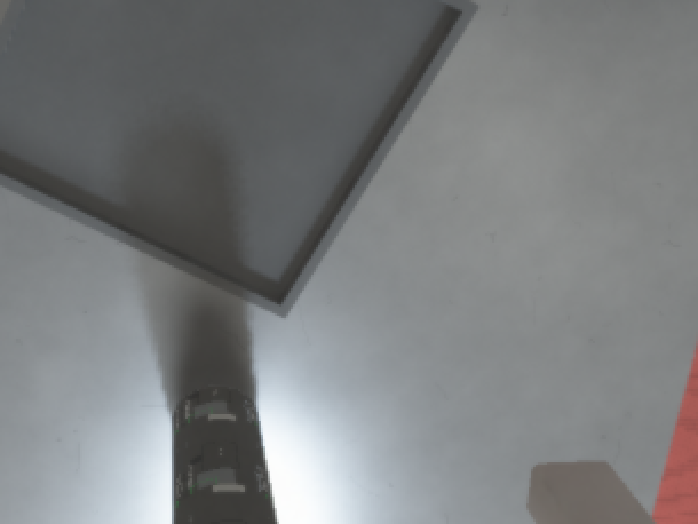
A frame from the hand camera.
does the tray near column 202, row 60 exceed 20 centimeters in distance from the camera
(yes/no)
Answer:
yes
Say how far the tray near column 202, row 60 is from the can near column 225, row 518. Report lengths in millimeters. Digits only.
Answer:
219
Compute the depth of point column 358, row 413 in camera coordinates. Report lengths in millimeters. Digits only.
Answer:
484
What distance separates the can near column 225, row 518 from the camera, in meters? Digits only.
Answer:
0.354
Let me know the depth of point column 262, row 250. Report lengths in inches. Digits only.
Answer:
16.7
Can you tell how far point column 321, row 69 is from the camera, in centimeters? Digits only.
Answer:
39.2
